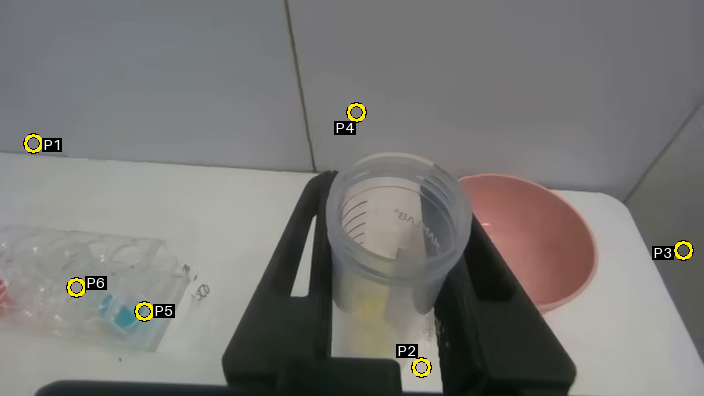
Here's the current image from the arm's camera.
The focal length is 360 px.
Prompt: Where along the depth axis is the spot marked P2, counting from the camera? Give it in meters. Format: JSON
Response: {"result_m": 0.315}

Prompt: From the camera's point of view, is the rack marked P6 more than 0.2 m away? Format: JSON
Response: {"result": true}

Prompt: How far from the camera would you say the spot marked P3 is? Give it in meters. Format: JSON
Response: {"result_m": 0.424}

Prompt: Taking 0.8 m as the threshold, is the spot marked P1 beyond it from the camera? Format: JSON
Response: {"result": false}

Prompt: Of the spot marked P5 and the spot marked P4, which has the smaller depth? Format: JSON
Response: {"result": "spot marked P5"}

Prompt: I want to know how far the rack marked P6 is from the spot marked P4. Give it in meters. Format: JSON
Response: {"result_m": 0.335}

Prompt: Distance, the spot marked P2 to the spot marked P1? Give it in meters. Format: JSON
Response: {"result_m": 0.635}

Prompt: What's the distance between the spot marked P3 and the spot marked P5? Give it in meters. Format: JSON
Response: {"result_m": 0.605}

